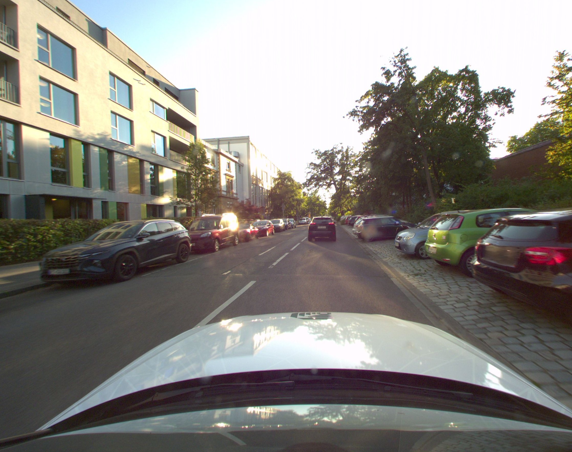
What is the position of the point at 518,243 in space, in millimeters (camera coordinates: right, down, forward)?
(3220, 239, 3173)

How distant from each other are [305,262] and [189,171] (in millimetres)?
20568

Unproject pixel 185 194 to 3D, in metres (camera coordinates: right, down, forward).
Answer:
(-9.62, -3.02, 25.03)

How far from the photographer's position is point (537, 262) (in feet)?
9.68

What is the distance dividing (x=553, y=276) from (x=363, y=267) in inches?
176

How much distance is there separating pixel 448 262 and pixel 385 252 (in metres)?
4.38

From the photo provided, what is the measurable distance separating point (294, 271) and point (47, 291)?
5.93 m

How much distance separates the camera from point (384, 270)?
22.0ft

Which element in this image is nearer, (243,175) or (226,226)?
(226,226)

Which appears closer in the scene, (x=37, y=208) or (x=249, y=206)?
(x=37, y=208)

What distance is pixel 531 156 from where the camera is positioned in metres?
26.9

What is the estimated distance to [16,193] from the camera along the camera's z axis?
13892 mm

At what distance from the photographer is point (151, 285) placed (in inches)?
251

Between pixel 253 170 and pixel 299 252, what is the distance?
44.2 meters

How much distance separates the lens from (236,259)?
9373mm

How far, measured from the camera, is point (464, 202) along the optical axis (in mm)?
10517

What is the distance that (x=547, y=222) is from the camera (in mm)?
2934

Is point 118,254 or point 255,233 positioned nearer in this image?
point 118,254

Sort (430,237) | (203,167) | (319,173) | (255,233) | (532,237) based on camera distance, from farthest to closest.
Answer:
(319,173) → (203,167) → (255,233) → (430,237) → (532,237)

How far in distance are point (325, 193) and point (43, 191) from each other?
54.8 metres

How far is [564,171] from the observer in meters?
13.4

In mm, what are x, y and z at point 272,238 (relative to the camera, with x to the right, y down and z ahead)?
(-960, 890, 19208)

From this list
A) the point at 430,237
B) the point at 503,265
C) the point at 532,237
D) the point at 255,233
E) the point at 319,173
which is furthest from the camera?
the point at 319,173
